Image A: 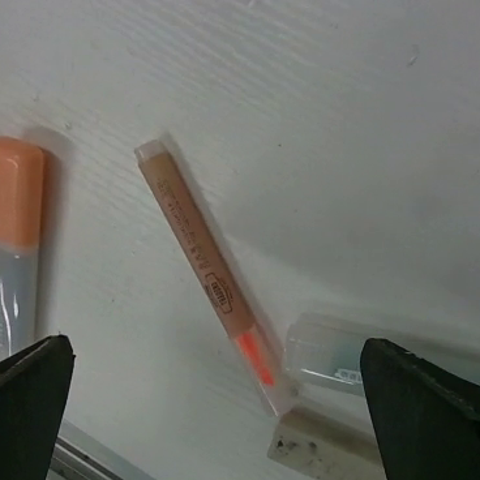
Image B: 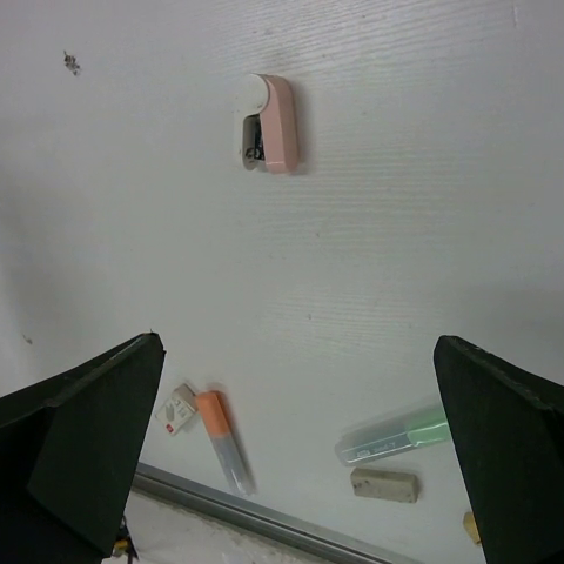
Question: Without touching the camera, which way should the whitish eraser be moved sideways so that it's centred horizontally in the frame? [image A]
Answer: left

